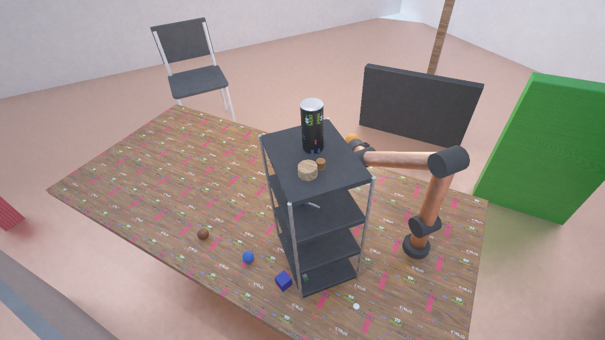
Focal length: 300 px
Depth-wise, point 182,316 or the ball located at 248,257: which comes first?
The ball located at 248,257.
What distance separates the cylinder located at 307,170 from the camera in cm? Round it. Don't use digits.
Sixty-seven centimetres.
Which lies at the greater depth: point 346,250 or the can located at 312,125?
Point 346,250.
